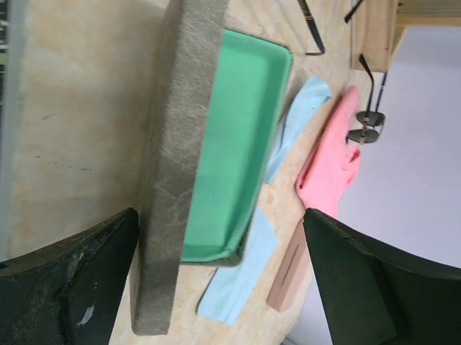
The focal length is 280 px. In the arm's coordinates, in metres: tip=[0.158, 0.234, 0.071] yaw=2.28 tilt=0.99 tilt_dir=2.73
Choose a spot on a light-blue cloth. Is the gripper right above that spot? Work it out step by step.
Light-blue cloth: at (229, 289)
Spot straight below the gripper: (144, 177)
Offset right in the picture ≈ 0.092 m
Offset up in the picture ≈ -0.195 m
Picture right, in the arm's axes = (cos(yaw), sin(yaw)) = (cos(2.28), sin(2.28)) = (-0.651, 0.759)
Picture up, in the arm's axes = (-sin(yaw), cos(yaw)) = (-0.759, -0.651)
Move = offset right × picture right + offset up × picture up = 0.092 × (-0.651, 0.759) + (-0.195) × (-0.759, -0.651) = (0.088, 0.197) m
Target = tip + move = (0.158, 0.234) + (0.088, 0.197) = (0.246, 0.431) m
Distance to move = √(0.088² + 0.197²) = 0.216 m
Lined up (within 0.02 m)? 0.216 ≥ 0.02, so no
